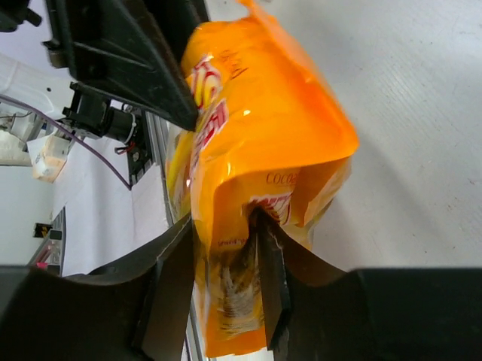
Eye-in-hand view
gripper has to go left to reach the pouch at column 263, row 134? -> nope
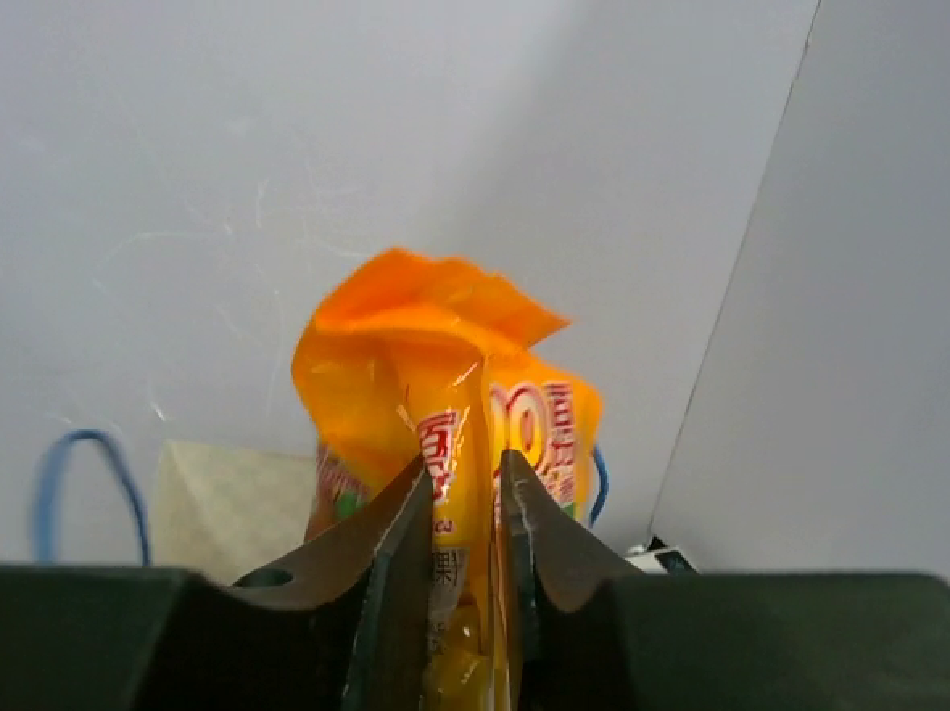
gripper has to go left to reach the pouch at column 416, row 378? -> yep
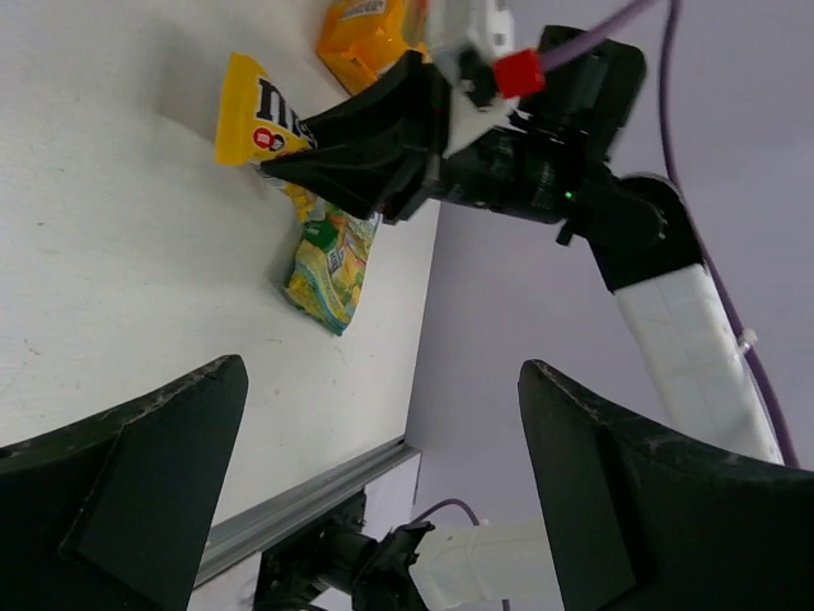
gripper has to go left to reach the orange pouch at column 363, row 32? -> yep
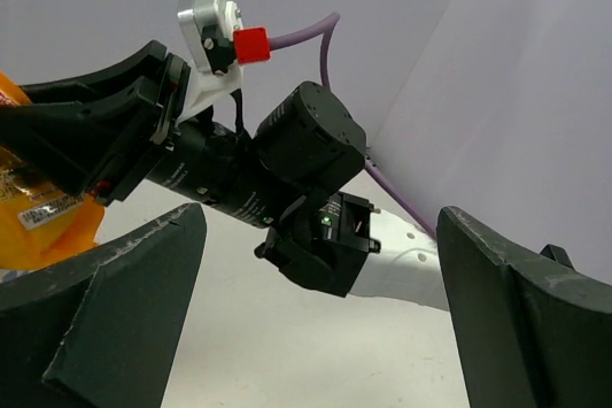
gripper has to go left to reach the pouch at column 10, row 194? -> yep
